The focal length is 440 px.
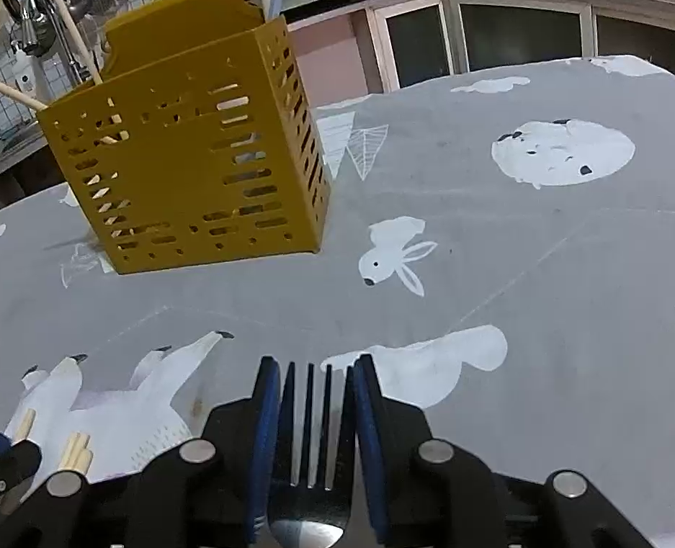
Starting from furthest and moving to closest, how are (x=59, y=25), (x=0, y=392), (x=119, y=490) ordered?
(x=59, y=25)
(x=0, y=392)
(x=119, y=490)

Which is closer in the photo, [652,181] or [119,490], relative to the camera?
[119,490]

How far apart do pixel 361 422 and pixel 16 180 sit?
120.1 centimetres

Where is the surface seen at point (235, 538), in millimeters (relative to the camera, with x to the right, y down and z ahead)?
(-17, 47, 67)

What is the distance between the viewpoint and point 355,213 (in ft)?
0.901

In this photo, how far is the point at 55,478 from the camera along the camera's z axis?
6.4 cm

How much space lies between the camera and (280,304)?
0.229 m

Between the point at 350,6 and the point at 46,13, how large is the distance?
94.0 cm

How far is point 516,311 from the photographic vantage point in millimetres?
188

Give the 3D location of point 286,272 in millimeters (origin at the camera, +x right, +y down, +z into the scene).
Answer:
(-28, -1, 246)

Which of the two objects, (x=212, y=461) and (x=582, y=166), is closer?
(x=212, y=461)

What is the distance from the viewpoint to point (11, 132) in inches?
42.21

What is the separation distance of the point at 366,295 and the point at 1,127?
157.1 cm

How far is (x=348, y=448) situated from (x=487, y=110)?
1.037ft

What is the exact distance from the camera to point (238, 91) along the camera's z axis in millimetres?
202

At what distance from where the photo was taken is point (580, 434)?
13.7 cm

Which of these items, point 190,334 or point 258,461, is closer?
point 258,461

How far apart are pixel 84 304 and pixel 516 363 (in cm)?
26.4

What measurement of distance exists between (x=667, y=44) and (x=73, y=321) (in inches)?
49.95

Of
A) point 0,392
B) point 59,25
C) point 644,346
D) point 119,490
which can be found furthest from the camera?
point 59,25

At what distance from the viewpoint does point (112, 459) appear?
0.170 metres

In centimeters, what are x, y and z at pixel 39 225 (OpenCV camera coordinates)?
(-31.4, -4.8, 39.0)

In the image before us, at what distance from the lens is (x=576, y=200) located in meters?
0.235
